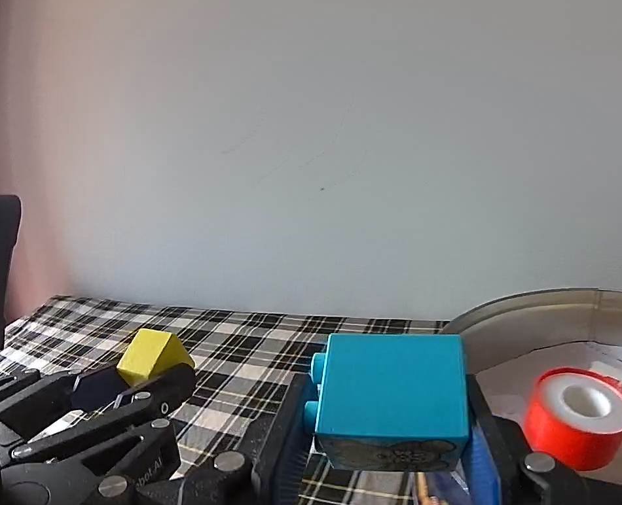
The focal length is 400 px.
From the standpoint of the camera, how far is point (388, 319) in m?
0.421

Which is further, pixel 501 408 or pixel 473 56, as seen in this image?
pixel 473 56

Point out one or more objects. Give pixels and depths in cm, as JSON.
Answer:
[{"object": "blue brick", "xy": [392, 392], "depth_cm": 9.5}]

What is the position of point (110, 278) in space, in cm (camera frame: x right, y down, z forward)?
(-31.5, 3.6, 57.4)

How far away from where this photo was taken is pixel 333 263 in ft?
1.403

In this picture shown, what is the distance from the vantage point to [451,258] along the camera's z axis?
38.0 cm

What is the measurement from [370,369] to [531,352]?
238mm

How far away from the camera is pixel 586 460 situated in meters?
0.129

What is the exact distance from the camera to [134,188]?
0.510 metres

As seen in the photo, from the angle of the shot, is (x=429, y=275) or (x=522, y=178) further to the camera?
(x=429, y=275)

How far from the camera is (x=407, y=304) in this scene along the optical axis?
1.344ft

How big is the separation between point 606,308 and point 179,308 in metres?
0.481

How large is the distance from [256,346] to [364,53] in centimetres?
30.7

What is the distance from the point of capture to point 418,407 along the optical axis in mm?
90

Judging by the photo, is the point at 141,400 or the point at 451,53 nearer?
the point at 141,400

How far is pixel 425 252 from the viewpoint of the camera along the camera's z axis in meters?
0.388

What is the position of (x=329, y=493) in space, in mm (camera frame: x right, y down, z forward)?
(6, 139, 203)

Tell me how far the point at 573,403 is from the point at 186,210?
0.450m
